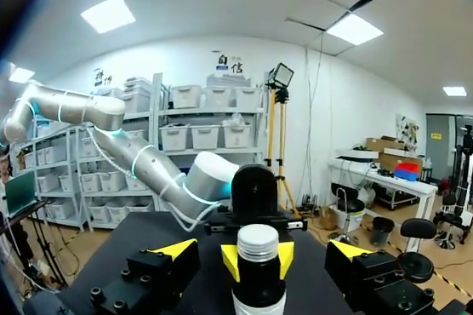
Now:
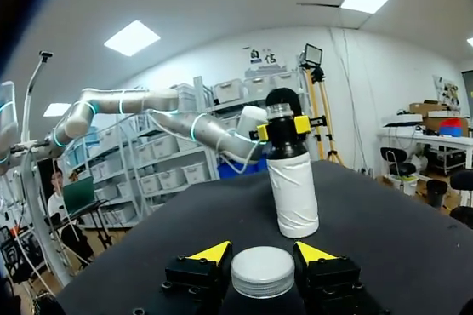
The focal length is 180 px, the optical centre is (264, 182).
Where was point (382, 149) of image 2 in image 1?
[333, 184]
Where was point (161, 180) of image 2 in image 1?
[101, 180]
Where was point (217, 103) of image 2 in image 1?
[171, 107]
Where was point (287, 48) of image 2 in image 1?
[257, 60]
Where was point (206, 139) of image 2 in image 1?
[148, 182]
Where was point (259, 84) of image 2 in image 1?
[219, 95]
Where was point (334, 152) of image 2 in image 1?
[282, 178]
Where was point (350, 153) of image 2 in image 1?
[297, 180]
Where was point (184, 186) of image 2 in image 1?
[124, 191]
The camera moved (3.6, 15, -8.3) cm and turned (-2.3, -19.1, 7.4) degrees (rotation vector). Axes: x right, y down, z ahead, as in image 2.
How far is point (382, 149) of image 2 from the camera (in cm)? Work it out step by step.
In image 1: (333, 184)
Lens distortion: too large to triangulate
Depth by eye: about 140.1 cm
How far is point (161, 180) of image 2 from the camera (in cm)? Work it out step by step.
In image 1: (101, 180)
Lens distortion: too large to triangulate
Depth by eye: about 192.4 cm
